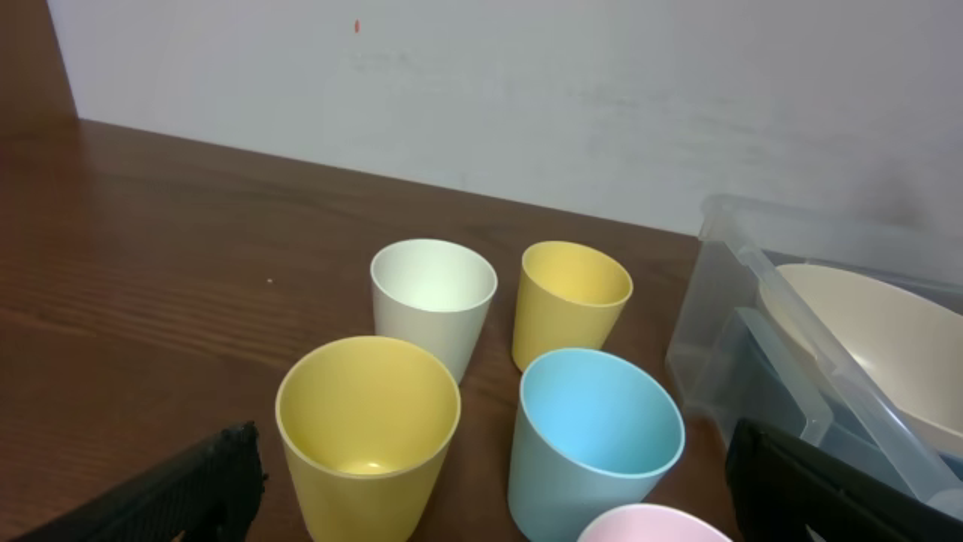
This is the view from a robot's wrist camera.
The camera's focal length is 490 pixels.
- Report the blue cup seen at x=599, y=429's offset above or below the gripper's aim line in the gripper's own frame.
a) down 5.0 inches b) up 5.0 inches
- a)
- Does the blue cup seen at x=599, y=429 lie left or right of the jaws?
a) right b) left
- a)
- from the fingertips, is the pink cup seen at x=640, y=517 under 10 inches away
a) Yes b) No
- a)
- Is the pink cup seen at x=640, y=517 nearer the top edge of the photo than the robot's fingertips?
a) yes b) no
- b)
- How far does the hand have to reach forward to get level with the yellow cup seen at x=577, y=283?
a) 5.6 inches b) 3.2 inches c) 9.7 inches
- c)
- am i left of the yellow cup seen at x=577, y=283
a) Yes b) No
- a)
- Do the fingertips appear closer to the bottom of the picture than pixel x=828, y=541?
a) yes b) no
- b)
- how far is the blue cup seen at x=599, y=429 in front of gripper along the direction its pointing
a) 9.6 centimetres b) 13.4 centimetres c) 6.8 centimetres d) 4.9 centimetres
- b)
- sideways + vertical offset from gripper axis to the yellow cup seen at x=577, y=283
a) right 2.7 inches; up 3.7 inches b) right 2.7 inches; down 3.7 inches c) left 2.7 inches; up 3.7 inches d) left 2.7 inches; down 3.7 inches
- b)
